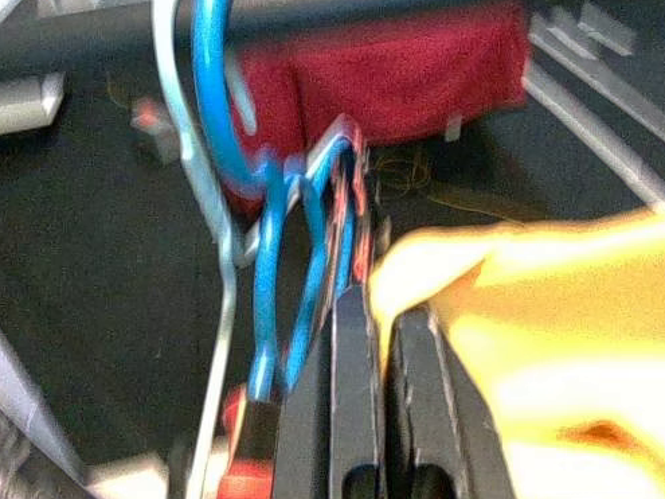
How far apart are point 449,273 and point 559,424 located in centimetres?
3.4

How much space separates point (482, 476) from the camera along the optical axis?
0.224 feet

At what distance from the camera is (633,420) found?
9.2 centimetres

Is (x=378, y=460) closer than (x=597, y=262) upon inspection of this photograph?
Yes

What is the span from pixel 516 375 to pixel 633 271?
0.029m

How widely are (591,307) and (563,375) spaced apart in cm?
1.4

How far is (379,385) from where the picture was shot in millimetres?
79

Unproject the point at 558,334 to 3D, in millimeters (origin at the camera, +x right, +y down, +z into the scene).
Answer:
(43, 16, 103)

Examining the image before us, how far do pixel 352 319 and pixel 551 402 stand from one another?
0.135ft

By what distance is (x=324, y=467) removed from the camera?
7.0 cm

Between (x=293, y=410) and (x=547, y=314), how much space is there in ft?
0.174

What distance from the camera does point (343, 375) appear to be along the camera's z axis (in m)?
0.079

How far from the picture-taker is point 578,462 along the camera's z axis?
3.69 inches

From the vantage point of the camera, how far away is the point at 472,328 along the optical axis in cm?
10.2

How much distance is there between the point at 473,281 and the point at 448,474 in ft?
0.130

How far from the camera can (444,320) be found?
4.02 inches

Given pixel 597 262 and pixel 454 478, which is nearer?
pixel 454 478

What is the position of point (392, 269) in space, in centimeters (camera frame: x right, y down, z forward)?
(1.0, 0.3, 9.6)

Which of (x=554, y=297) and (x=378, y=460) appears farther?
(x=554, y=297)

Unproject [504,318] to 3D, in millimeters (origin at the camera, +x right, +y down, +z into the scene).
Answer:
(32, 13, 102)

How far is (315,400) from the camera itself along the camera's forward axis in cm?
7.7
